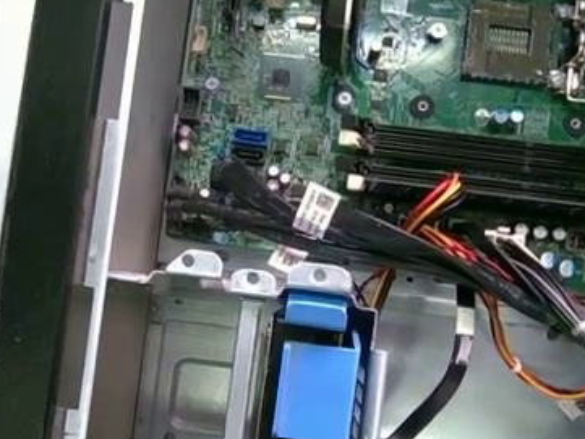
The blue handle at pixel (318, 378) or the cage at pixel (183, 404): which one is farther away from the camera?
The cage
From where this photo was taken, how far away is the surface at (462, 298)? (Unit: inches) Round it.
Approx. 11 inches
What's the distance to the surface at (551, 383) from the camera position? (Unit: inches) Round it.
Approx. 13 inches
Compute the depth of the surface at (111, 214) in camera coordinates. (Unit: inches) Round it.
Approx. 7 inches
